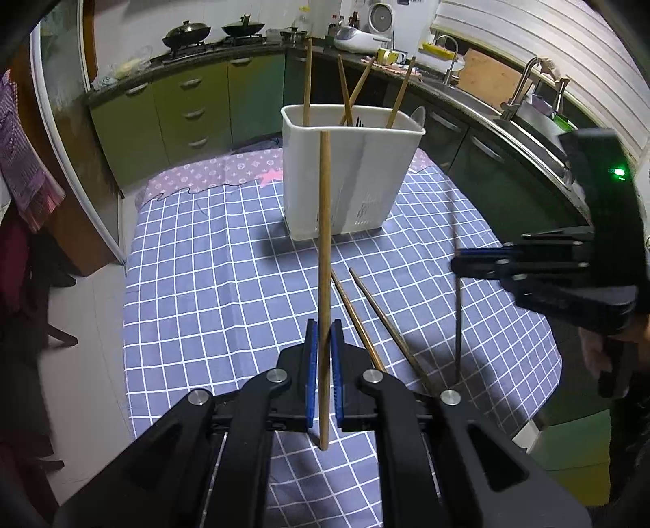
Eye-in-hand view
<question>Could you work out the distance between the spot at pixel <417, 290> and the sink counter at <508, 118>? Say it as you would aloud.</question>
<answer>One thousand one hundred twenty-eight millimetres.</answer>
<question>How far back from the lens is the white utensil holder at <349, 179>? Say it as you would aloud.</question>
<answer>Two hundred fifty-one millimetres.</answer>
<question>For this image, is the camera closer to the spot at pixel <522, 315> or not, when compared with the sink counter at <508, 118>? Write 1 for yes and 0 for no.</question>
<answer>1</answer>
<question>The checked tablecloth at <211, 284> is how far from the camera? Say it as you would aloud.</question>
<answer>Two hundred seventy millimetres.</answer>
